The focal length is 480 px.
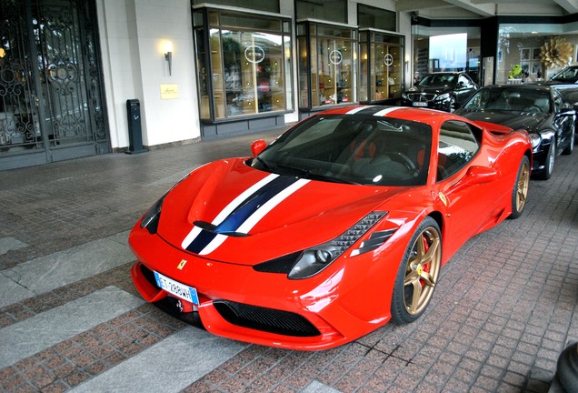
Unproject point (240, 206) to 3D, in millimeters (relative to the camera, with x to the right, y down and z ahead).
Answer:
(-315, 68, 3107)

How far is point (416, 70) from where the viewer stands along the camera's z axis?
25.4 meters

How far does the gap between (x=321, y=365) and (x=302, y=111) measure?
13.9m

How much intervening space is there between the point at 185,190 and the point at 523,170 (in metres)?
3.90

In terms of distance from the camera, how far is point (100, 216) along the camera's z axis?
576 centimetres

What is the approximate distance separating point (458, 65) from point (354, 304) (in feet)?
91.9

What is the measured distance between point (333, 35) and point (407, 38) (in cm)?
693

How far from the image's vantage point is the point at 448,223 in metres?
3.42

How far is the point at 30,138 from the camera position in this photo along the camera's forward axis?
9.47 m

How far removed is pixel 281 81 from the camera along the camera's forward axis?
14859 millimetres

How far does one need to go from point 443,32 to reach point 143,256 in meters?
26.0

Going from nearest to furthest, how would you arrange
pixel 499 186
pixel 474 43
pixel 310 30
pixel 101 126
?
pixel 499 186, pixel 101 126, pixel 310 30, pixel 474 43

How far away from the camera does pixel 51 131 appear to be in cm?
984

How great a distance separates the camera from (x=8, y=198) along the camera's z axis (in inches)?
270

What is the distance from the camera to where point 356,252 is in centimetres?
259

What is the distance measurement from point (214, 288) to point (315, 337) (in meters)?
0.59

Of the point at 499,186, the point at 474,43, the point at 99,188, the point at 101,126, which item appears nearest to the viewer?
the point at 499,186

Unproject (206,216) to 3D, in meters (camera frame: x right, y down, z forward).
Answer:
(-0.53, 0.13, 3.09)

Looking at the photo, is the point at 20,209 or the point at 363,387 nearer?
the point at 363,387

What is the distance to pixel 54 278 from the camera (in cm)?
396

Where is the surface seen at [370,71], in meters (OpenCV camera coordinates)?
(3.26, -5.00, 19.19)

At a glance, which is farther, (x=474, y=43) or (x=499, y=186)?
(x=474, y=43)

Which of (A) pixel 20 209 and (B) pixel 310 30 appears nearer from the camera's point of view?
(A) pixel 20 209
